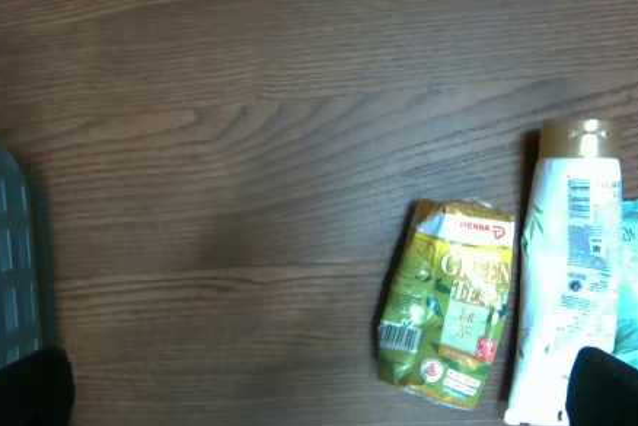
how wide would u say the green pouch is
Use millimetres. Leave out the unit. -> 78
the depth at the green pouch (millimetres)? Leave out the unit. -> 310
Next: overall length of the green pouch. Use millimetres. Leave out the unit. -> 128
